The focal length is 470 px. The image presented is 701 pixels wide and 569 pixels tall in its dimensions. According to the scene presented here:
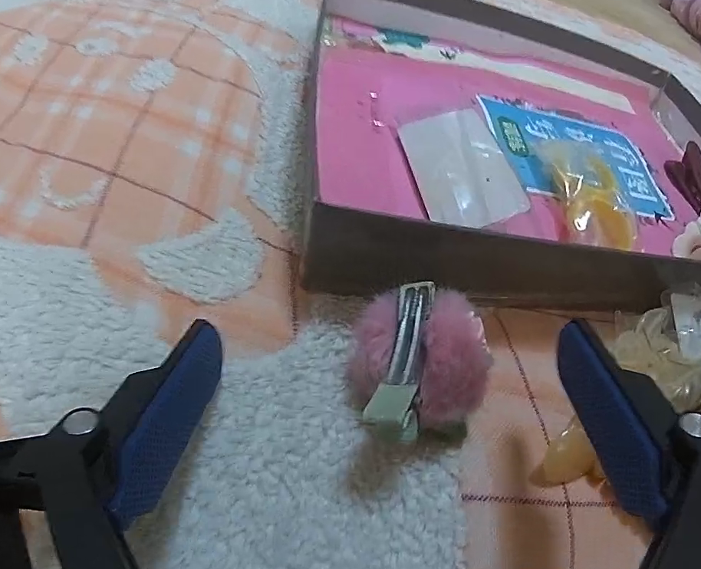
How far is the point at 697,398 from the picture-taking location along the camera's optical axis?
13.8cm

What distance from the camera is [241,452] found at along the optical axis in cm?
11.3

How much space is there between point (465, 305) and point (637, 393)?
5.1 cm

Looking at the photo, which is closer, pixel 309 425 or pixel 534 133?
pixel 309 425

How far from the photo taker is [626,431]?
76 millimetres

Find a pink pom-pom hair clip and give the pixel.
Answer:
(434, 368)

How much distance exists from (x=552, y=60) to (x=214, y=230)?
0.287 meters

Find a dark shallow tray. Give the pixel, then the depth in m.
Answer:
(503,264), 0.144 m

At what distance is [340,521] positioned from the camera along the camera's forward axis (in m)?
0.107

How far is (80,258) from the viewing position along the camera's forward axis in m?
0.135

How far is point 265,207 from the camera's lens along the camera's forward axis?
17.2 centimetres

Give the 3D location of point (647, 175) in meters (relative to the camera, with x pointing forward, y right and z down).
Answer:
(0.252, 0.189, -0.063)

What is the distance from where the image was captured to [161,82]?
19.7cm

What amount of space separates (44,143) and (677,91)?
434 millimetres

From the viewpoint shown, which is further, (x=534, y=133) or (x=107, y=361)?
(x=534, y=133)

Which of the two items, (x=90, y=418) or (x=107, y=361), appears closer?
(x=90, y=418)

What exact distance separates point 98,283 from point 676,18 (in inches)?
54.95

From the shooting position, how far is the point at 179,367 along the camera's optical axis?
9.6 centimetres

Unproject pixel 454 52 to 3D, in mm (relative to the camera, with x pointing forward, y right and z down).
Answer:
(286, 69, -155)
